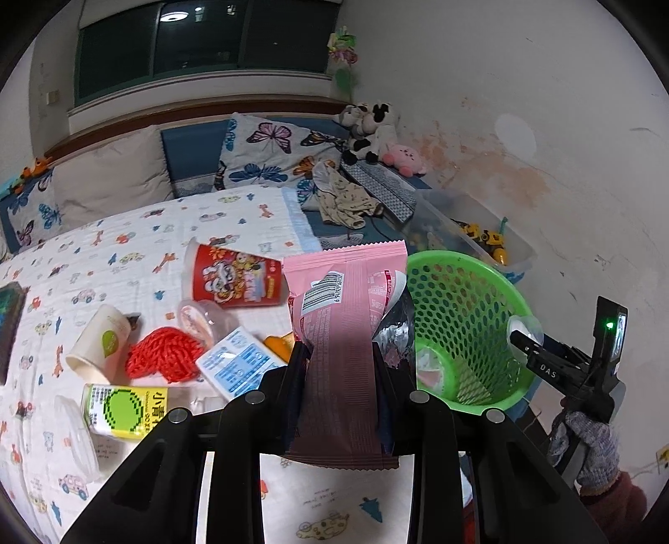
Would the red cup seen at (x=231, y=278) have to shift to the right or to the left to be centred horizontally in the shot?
Right
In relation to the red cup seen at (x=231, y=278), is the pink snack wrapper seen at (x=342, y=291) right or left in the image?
Right
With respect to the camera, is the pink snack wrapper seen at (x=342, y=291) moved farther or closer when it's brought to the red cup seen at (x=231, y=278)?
Farther
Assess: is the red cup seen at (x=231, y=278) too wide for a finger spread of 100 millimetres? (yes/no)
No
